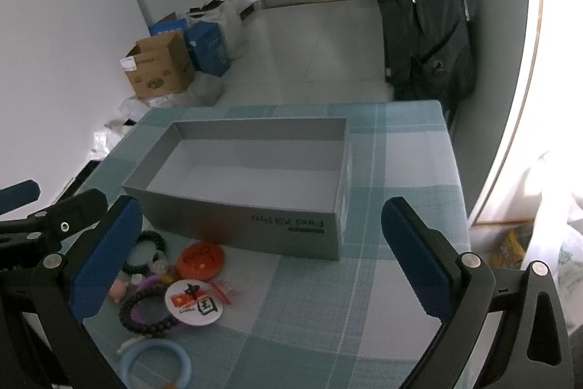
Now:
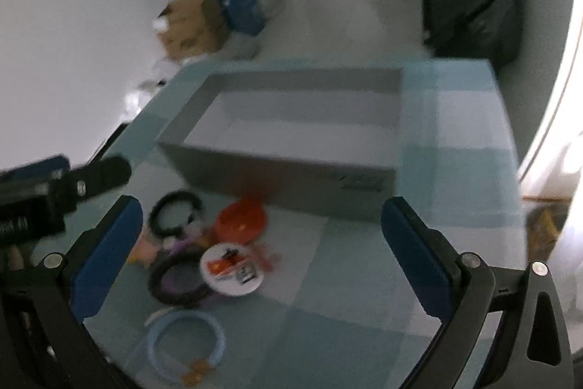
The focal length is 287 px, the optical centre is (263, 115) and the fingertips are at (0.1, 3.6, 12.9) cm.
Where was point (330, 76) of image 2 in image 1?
[281, 128]
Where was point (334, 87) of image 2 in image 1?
[285, 137]
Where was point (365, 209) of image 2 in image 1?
[313, 249]
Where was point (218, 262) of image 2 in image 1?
[181, 296]
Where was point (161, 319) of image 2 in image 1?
[132, 347]
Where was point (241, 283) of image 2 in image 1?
[202, 315]
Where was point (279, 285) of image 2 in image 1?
[238, 316]
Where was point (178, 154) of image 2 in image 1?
[143, 198]
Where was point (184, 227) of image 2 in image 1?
[150, 266]
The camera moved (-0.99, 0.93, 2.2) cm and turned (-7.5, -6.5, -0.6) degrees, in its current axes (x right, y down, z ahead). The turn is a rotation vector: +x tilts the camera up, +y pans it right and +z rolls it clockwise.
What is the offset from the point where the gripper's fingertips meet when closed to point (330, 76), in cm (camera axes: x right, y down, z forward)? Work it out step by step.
Same point in image 1: (281, 128)
Lens distortion: too large to triangulate
Estimated depth ≈ 22.9 cm
Right of the camera ≈ 5.5 cm
Down from the camera ≈ -3.2 cm
Offset = (right, down, depth) - fingertips = (5.5, -3.2, 22.9) - (0.1, 3.6, 12.9) = (5.4, -6.8, 10.0) cm
Between the fingers? no
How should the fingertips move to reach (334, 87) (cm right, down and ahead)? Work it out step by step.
Same point in image 1: (285, 137)
Lens distortion: too large to triangulate
Estimated depth ≈ 23.4 cm
Right of the camera = (x - centre x) · depth / focal length = (334 - 263) · 23.4 / 287 = 5.8 cm
Down from the camera = (y - centre y) · depth / focal length = (87 - 115) · 23.4 / 287 = -2.3 cm
Offset = (right, down, depth) - fingertips = (5.8, -2.3, 23.4) - (0.1, 3.6, 12.9) = (5.7, -5.9, 10.5) cm
Between the fingers? no
